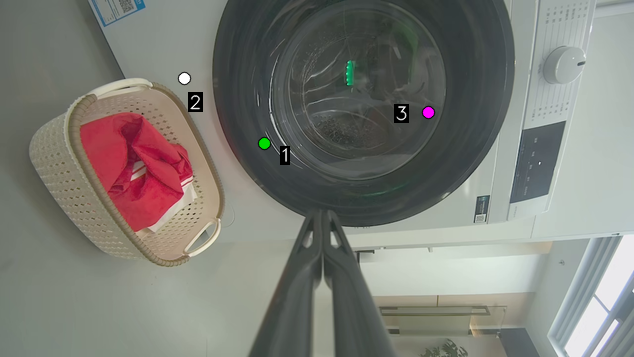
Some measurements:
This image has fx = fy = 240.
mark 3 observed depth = 0.438 metres
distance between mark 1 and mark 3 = 0.314 metres
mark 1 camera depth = 0.471 metres
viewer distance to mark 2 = 0.425 metres
